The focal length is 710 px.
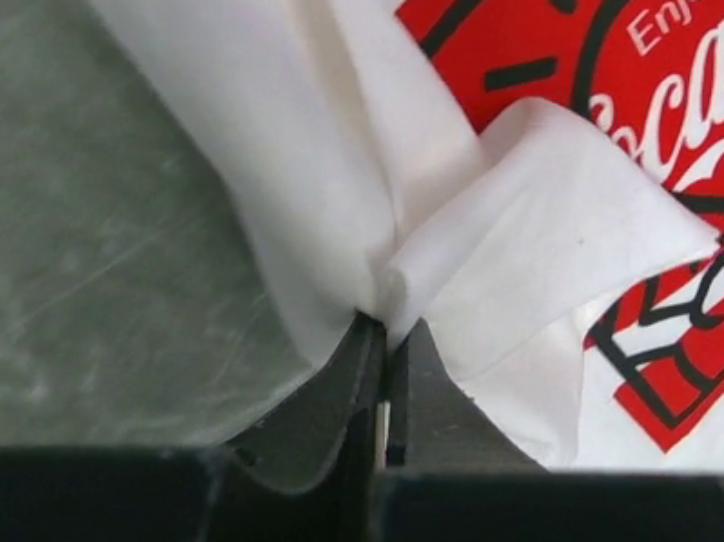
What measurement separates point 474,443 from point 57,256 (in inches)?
5.03

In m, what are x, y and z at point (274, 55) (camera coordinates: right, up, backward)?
(-0.019, 0.048, -0.158)

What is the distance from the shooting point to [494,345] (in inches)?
7.72

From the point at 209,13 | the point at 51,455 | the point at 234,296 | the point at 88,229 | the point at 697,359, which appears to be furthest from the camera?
the point at 697,359

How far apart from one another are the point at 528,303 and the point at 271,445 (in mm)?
128

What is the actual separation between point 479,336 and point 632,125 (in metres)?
0.094

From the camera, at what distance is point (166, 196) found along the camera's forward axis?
0.178 meters

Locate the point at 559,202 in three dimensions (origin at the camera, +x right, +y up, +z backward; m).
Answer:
(0.055, 0.019, -0.192)

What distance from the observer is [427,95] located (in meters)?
0.177

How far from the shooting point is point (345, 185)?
16.5 cm

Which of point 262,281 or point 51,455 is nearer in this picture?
point 51,455

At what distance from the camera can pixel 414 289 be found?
15.5cm

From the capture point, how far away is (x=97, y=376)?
0.637 feet

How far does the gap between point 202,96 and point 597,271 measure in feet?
0.390

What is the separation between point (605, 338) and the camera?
0.894 feet

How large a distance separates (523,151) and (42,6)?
11.6cm

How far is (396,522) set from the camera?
0.106 feet

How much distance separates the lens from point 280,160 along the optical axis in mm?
162

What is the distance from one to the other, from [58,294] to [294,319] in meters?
0.061

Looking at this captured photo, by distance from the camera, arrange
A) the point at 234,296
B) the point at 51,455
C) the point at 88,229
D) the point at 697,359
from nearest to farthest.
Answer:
the point at 51,455, the point at 88,229, the point at 234,296, the point at 697,359

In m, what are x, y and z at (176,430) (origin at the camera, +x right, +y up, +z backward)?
(-0.053, -0.046, -0.213)

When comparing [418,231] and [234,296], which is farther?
[234,296]

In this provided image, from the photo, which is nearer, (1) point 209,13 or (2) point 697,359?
(1) point 209,13
